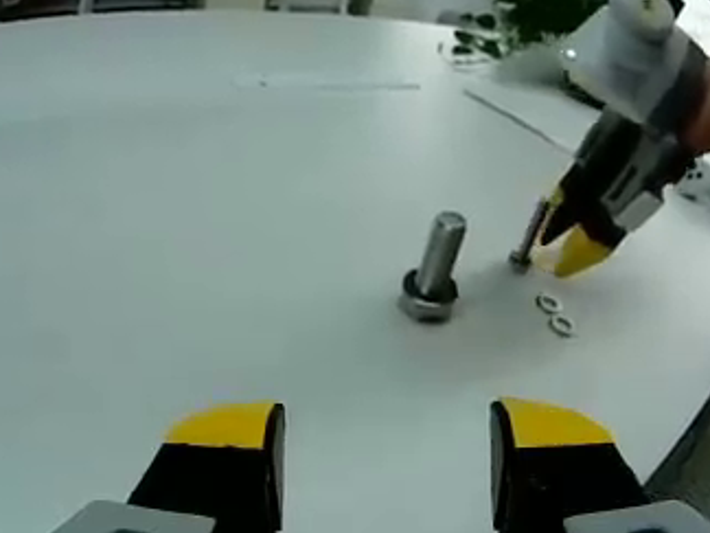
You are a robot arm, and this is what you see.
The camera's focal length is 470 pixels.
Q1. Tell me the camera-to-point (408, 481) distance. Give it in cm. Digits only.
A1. 19.9

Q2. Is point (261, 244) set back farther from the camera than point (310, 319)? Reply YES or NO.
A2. YES.

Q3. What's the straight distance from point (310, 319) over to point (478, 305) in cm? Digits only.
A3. 11.3

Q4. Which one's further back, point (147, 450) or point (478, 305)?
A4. point (478, 305)

